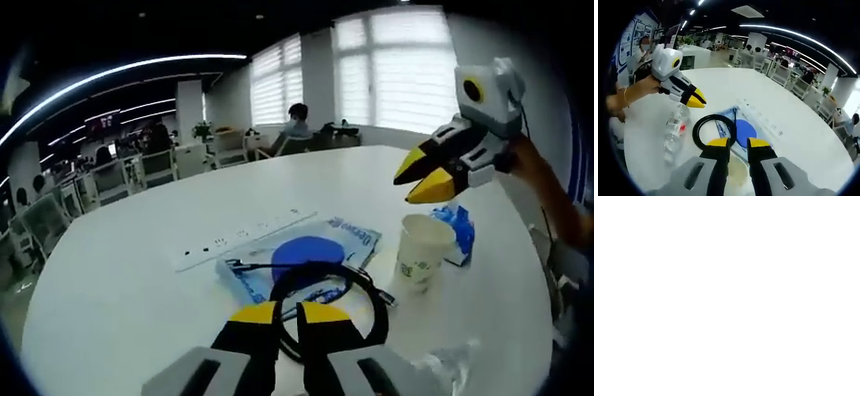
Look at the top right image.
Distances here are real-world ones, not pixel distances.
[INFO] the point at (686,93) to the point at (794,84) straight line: 278.3 cm
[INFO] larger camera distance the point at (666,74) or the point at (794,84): the point at (794,84)
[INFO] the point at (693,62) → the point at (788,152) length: 219.4 cm
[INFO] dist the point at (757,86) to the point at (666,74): 56.4 cm
